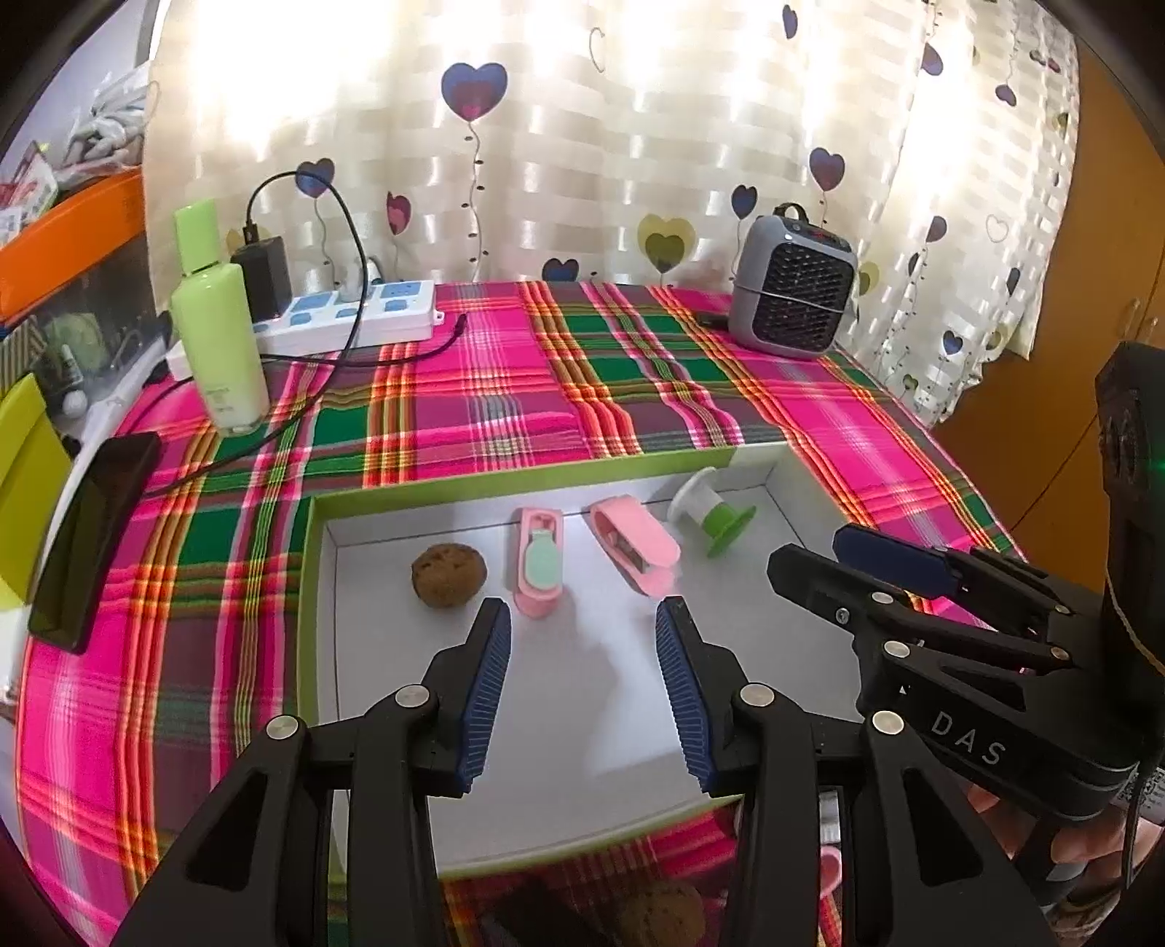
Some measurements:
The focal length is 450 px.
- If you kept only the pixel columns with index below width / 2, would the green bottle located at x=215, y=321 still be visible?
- yes
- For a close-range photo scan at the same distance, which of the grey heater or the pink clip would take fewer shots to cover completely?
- the pink clip
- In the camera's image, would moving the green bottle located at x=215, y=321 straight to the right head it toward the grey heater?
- yes
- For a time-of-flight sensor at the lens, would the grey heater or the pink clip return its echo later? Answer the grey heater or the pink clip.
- the grey heater
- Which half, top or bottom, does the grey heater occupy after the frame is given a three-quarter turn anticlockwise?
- bottom
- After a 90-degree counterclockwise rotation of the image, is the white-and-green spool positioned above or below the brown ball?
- above
